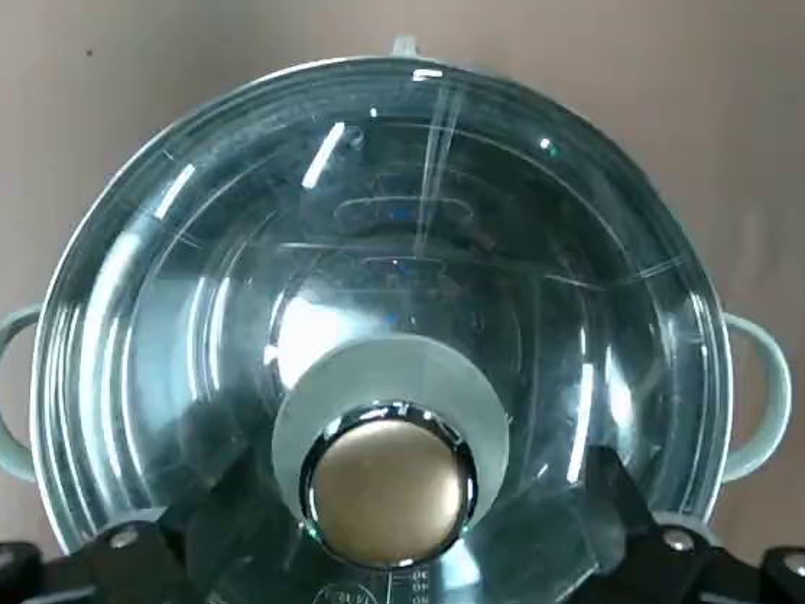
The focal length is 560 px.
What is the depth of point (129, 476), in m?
0.199
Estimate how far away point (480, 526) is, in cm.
20.4
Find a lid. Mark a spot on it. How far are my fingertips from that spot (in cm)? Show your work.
Where the fingertips would meet: pixel (423, 455), depth: about 15.6 cm
Lid: pixel (369, 262), depth: about 21.1 cm
Forward = object depth - fingertip depth = 21.1 - 15.6 = 5.5 cm
Right of the fingertips: about -2.3 cm
Down from the fingertips: about -5.5 cm
Distance = sqrt(forward^2 + right^2 + down^2) = sqrt(5.5^2 + (-2.3)^2 + (-5.5)^2) = 8.1 cm
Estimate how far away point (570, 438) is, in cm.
20.6
